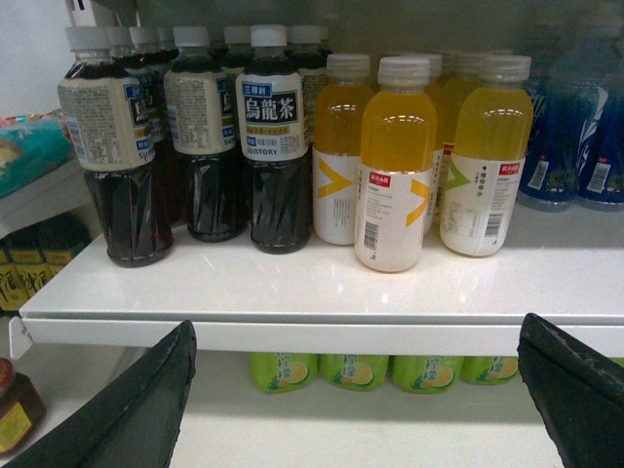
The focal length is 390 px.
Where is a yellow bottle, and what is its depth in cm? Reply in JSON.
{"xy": [400, 124], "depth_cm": 31.4}
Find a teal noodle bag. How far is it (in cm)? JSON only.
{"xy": [35, 146], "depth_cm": 44.5}
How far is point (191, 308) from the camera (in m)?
0.34
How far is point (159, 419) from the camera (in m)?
0.08
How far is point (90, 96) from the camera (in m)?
0.31
